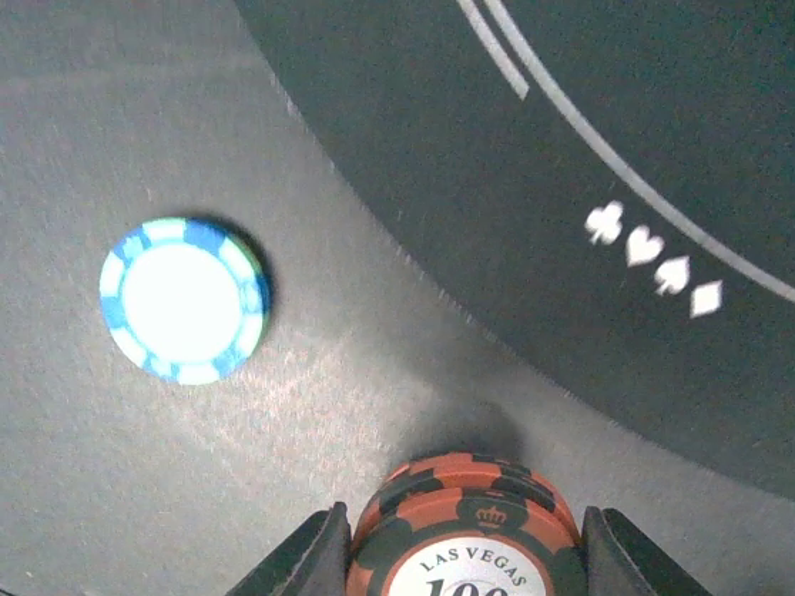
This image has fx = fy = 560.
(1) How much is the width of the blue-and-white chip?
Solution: 4.1cm
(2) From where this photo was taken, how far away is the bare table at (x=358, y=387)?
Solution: 14.8cm
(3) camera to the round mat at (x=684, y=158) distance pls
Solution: 13.2cm
